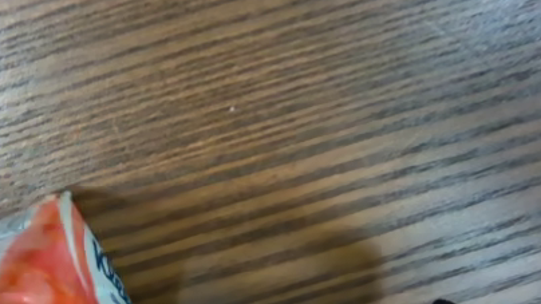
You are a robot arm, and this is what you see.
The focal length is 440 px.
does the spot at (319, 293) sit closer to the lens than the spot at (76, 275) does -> No
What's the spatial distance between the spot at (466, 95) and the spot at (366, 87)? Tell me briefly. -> About 23 millimetres apart.
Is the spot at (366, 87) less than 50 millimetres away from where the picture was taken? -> No
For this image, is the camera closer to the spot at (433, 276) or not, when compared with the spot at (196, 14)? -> No
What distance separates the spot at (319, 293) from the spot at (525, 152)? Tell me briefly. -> Estimated: 57 millimetres.
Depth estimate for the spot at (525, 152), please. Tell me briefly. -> 107 millimetres or so.
